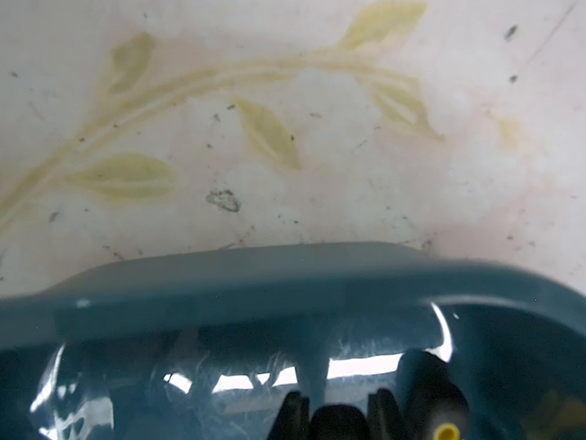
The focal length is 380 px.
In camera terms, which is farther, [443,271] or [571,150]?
[571,150]

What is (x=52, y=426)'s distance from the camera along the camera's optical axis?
12.4 centimetres

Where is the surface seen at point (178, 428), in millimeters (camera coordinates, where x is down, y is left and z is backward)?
(61, 35, -128)

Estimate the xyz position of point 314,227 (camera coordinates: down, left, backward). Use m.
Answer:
(0.002, -0.008, -0.123)

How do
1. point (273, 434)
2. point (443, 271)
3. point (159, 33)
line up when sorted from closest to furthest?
1. point (443, 271)
2. point (273, 434)
3. point (159, 33)

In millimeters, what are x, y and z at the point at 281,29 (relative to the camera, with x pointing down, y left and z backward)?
(-54, 3, -112)

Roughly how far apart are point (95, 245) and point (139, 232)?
13 millimetres

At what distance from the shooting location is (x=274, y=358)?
0.411 ft

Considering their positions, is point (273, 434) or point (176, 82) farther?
point (176, 82)

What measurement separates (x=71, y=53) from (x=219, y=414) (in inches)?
4.33

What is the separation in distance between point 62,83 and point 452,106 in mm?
117

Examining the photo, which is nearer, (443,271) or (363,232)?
(443,271)

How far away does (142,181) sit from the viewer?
119mm

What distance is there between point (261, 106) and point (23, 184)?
0.071 m

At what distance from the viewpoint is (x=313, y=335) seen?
0.124m

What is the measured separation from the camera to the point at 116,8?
0.111 metres

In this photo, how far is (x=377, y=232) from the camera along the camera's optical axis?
124 mm

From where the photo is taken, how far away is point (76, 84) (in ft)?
0.374

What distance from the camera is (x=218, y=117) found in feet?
0.382

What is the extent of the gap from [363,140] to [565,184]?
75 millimetres

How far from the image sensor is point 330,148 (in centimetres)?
11.9

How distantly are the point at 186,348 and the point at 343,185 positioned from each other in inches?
2.65

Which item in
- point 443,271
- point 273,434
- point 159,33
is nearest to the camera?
point 443,271
